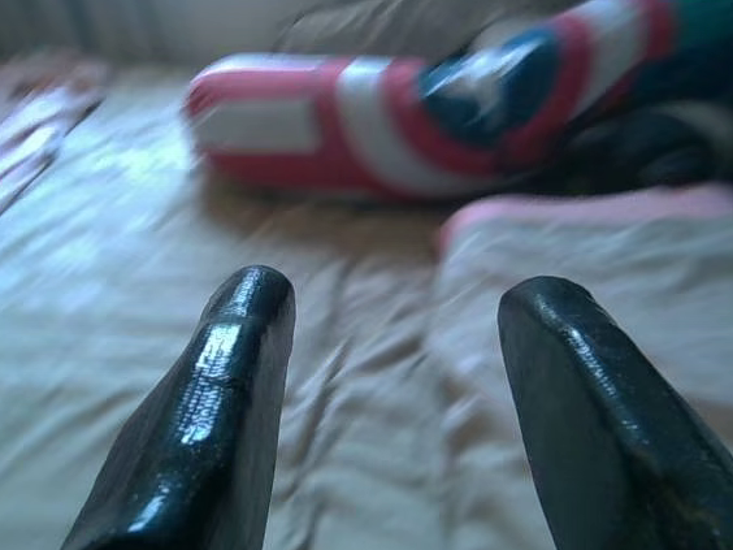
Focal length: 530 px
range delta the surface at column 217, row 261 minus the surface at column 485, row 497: 377mm.
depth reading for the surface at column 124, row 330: 604mm.
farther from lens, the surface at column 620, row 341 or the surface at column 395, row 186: The surface at column 395, row 186.
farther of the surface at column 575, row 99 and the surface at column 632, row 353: The surface at column 575, row 99.
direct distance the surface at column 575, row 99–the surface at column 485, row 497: 588mm.
